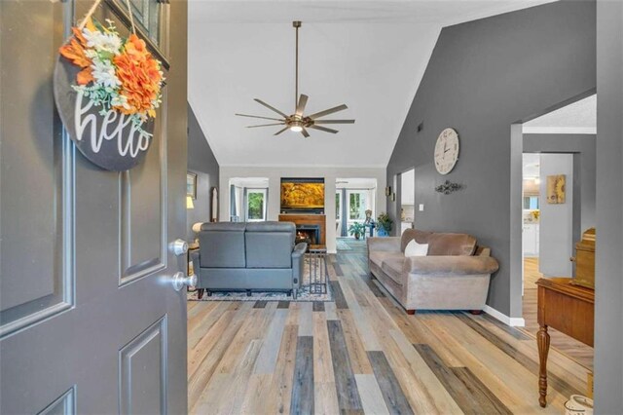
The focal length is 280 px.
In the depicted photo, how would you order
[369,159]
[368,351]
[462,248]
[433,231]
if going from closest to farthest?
[368,351], [462,248], [433,231], [369,159]

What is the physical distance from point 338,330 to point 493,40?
11.7 ft

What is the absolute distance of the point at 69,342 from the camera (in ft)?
1.82

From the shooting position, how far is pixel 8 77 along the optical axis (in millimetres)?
445

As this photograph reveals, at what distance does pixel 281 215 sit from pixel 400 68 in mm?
4671

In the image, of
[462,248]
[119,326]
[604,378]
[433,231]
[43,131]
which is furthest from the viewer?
[433,231]

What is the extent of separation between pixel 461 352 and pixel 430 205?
8.97ft

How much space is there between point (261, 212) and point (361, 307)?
9408 millimetres

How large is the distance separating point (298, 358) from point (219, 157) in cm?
643

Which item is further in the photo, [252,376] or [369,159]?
[369,159]

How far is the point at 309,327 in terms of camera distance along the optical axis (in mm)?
2791

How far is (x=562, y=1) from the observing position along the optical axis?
2.33 metres

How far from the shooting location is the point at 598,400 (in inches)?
38.3

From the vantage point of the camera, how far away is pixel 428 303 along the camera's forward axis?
3.05 metres

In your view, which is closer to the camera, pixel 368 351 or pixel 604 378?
pixel 604 378

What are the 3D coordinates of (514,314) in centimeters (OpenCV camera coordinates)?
(207, 109, 283)

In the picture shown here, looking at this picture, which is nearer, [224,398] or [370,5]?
[224,398]

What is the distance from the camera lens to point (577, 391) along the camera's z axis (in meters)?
1.86

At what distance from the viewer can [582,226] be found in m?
4.28

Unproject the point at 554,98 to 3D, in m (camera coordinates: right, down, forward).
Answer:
(2.11, -0.94, 2.41)

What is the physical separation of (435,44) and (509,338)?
4289 millimetres

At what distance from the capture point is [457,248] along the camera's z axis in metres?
3.34

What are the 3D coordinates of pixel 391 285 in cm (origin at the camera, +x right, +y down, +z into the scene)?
(103, 101, 355)
